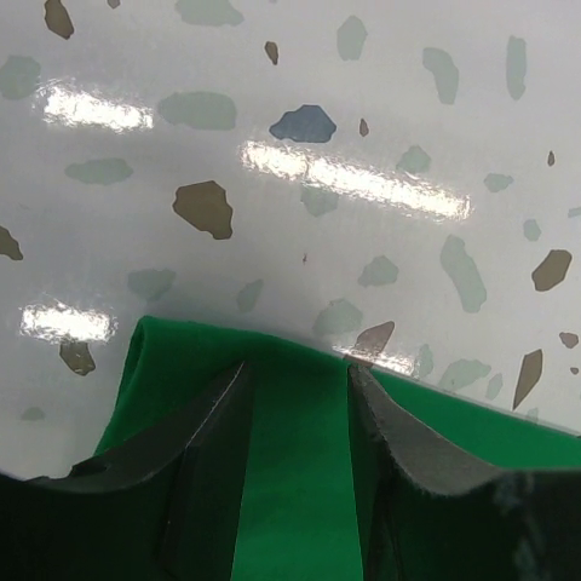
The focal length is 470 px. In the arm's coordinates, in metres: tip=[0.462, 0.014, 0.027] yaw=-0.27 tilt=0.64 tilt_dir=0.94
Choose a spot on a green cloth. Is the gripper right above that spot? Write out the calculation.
Green cloth: at (297, 519)
Where the gripper would land: (292, 360)
Error right in the image ~ 0.002 m
Error up in the image ~ -0.067 m
Image right, in the arm's axes = (cos(yaw), sin(yaw)) = (cos(-0.27), sin(-0.27)) = (0.964, -0.267)
Image up, in the arm's axes = (-sin(yaw), cos(yaw)) = (0.267, 0.964)
Move = error right * image right + error up * image up = 0.002 * (0.964, -0.267) + (-0.067) * (0.267, 0.964) = (-0.016, -0.065) m
New position = tip + move = (0.462, 0.014) + (-0.016, -0.065) = (0.446, -0.051) m
Length of the move = sqrt((-0.016)**2 + (-0.065)**2) = 0.067 m
Lined up (within 0.02 m)? 0.067 >= 0.02, so no
